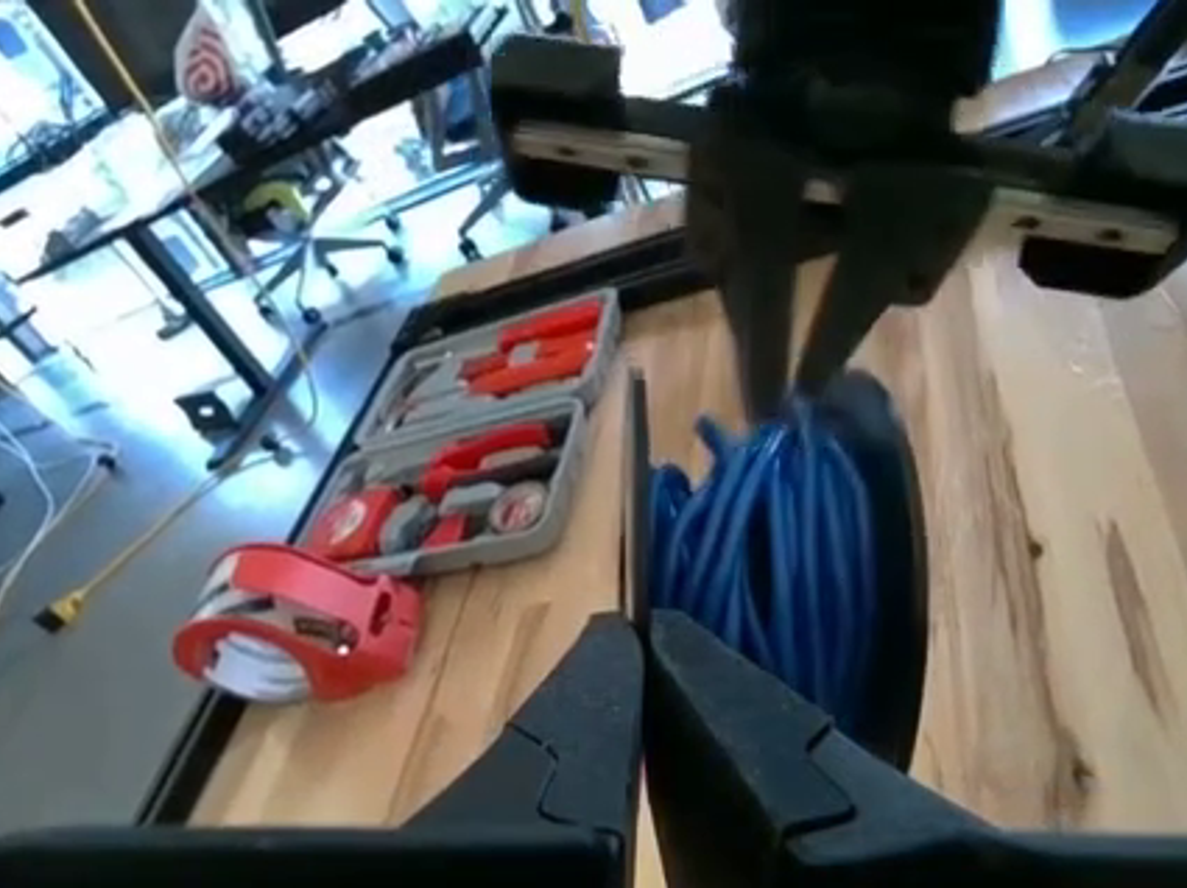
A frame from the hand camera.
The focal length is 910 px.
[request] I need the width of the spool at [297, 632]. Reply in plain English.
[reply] Close to 11.9 cm.
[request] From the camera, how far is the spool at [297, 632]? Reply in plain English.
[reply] Close to 49.4 cm.
